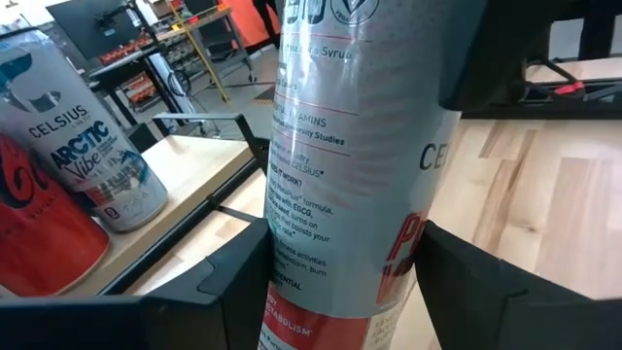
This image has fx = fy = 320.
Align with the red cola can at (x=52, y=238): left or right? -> Left.
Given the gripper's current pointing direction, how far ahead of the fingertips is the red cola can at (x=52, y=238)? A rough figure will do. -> Approximately 8 centimetres.
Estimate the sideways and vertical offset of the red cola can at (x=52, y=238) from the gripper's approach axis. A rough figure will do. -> 18 centimetres left, 5 centimetres down.
